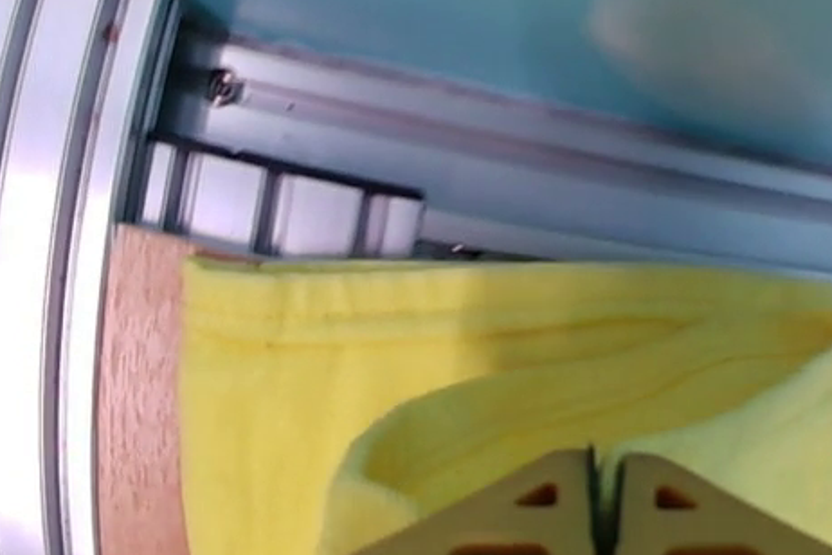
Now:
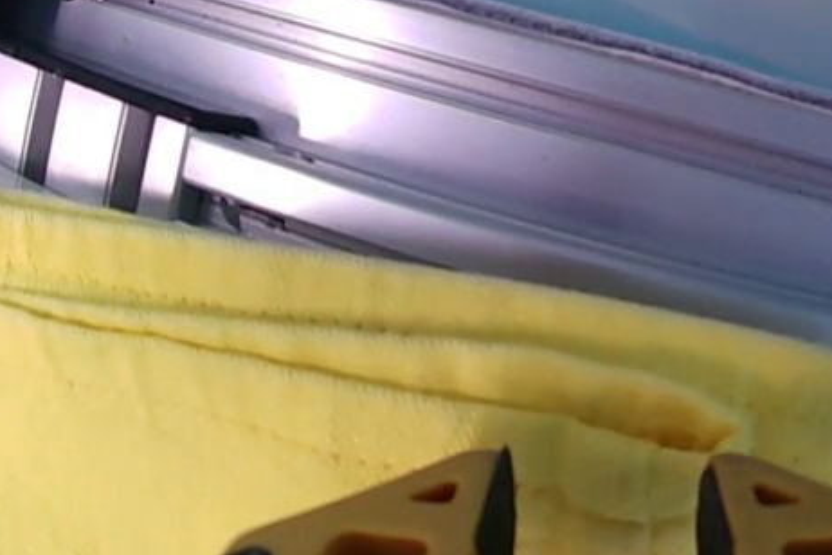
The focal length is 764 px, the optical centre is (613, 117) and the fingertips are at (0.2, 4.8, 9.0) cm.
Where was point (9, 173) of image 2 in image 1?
[243, 247]
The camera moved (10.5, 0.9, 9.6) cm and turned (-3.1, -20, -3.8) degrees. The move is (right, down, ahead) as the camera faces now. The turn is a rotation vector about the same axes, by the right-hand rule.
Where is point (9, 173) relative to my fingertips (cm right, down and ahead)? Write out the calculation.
In image 1: (243, 247)
Lens distortion: too large to triangulate
Depth ≈ 13.2 cm
Right of the camera ≈ -14.1 cm
Down from the camera ≈ 1.3 cm
From the fingertips = (right, down, depth) - fingertips = (-14.1, 1.3, 13.2) - (0.2, 4.8, 9.0) = (-14.3, -3.5, 4.2) cm
Between the fingers? no
